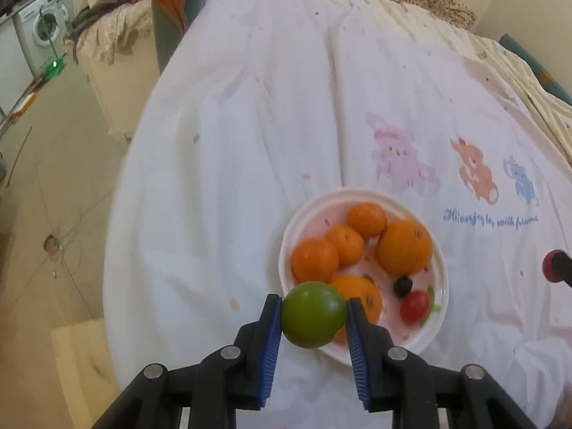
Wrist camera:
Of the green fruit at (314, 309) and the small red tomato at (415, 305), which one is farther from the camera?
the small red tomato

